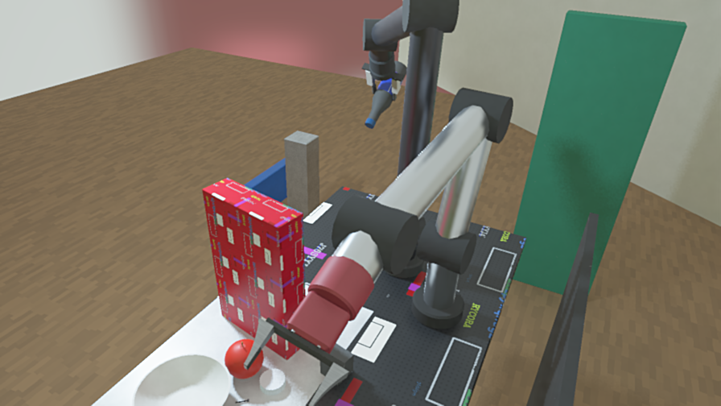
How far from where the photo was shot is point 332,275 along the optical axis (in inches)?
22.56

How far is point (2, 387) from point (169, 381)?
1.54m

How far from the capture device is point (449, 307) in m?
1.00

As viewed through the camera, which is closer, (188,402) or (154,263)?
(188,402)

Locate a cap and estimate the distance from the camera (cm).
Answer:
[272, 382], 84.9 cm

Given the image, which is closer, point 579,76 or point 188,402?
point 188,402

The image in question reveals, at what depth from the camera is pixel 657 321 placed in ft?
7.62

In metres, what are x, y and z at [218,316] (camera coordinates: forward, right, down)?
(1.001, -0.295, 0.236)

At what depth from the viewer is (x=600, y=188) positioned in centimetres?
212.6

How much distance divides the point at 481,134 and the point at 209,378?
636mm

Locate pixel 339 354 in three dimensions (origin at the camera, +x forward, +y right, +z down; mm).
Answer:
(873, -39, 273)

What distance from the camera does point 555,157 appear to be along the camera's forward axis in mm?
2154

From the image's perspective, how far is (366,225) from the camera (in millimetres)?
618

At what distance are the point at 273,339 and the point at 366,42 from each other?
75.7 cm

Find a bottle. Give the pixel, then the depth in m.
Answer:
[383, 97], 1.464 m

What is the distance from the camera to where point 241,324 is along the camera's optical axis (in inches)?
37.91

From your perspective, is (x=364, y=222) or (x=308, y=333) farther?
(x=364, y=222)

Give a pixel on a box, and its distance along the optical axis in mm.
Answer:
[256, 258], 829 mm

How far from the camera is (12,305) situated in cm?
226.0

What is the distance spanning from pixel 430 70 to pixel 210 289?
188.0 centimetres
